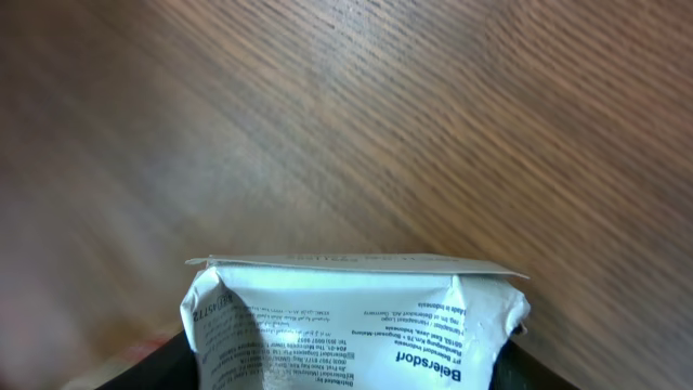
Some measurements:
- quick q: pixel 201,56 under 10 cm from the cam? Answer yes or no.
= No
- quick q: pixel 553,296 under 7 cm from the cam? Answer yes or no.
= No
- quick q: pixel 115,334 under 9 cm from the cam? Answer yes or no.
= No
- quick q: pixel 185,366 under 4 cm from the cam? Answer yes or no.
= No
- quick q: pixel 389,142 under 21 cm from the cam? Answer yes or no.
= Yes
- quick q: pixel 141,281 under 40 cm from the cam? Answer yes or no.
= Yes
